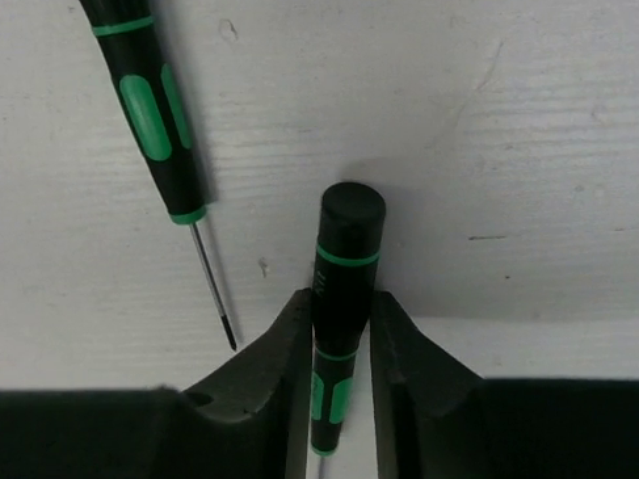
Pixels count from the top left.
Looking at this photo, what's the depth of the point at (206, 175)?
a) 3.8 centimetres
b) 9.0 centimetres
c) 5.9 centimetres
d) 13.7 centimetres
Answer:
d
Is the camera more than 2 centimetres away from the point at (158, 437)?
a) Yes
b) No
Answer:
a
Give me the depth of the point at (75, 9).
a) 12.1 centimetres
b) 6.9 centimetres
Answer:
a
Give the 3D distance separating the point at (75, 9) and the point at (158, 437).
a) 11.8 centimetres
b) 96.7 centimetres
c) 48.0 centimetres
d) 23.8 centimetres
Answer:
a
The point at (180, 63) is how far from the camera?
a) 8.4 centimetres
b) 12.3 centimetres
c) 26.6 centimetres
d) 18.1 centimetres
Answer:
b
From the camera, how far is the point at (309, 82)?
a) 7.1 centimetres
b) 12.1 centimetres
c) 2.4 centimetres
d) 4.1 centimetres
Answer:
b
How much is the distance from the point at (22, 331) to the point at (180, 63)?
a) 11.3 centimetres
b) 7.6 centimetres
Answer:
a
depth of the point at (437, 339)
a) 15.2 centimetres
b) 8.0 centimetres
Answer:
a
